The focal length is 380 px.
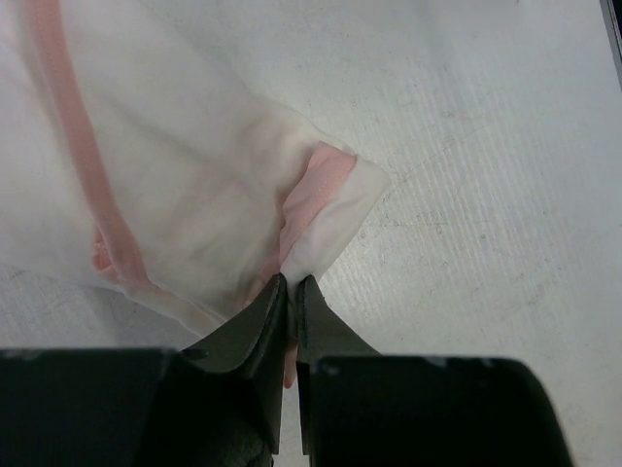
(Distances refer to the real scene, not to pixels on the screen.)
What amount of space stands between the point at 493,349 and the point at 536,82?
14.2 centimetres

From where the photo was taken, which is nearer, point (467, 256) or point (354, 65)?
point (354, 65)

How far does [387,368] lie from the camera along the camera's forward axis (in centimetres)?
3.2

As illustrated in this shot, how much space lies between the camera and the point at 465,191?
18.8 centimetres

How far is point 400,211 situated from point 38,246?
0.479 ft

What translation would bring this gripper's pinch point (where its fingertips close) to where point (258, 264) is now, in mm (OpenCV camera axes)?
(-16, -7, 5)

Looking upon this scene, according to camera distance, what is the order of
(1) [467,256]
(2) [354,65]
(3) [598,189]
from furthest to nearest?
(3) [598,189] → (1) [467,256] → (2) [354,65]

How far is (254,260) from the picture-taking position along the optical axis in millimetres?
154

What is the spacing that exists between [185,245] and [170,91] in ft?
0.194

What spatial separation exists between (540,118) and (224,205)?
0.172 meters

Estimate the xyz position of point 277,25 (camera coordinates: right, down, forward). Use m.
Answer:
(-0.013, -0.087, 0.156)

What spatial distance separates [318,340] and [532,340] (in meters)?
0.176

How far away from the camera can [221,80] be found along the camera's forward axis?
0.493 feet

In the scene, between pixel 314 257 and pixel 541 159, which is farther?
pixel 541 159

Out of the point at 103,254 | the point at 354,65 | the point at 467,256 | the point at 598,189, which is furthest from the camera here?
the point at 598,189

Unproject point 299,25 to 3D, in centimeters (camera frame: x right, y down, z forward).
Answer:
(-0.4, -8.9, 15.9)

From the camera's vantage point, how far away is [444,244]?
0.186 meters

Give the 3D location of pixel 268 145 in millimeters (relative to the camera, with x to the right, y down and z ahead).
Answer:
(-16, -38, 156)

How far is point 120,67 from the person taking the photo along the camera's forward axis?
0.459 feet

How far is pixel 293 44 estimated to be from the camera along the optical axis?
0.158 m

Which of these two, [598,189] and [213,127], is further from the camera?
[598,189]

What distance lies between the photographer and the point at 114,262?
0.137 metres

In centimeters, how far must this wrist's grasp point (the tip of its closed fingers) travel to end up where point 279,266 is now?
1.1

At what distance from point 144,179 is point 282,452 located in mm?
128

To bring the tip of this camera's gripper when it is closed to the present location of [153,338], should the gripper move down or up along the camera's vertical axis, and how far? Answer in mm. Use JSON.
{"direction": "down", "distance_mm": 21}

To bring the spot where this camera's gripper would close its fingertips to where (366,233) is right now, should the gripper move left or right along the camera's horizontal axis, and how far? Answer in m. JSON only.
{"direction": "right", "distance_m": 0.031}

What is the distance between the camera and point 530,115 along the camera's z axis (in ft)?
0.651
